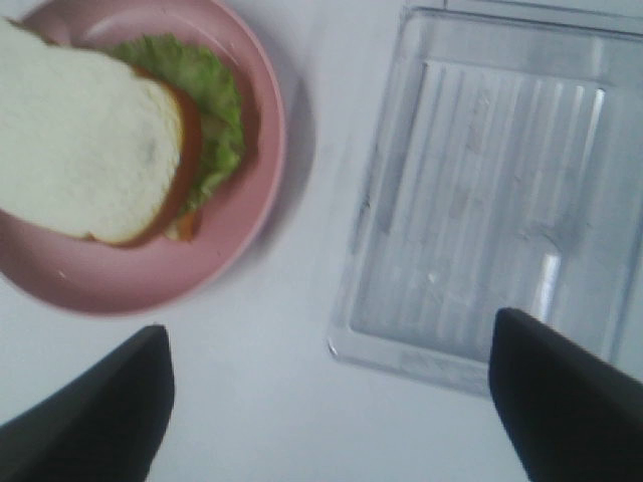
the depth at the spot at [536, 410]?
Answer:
Roughly 98 millimeters.
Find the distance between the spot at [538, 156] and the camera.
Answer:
Roughly 289 millimeters.
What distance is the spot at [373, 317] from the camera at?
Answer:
Roughly 298 millimeters.
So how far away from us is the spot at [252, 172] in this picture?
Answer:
Roughly 302 millimeters.
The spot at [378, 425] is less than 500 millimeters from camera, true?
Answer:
Yes.
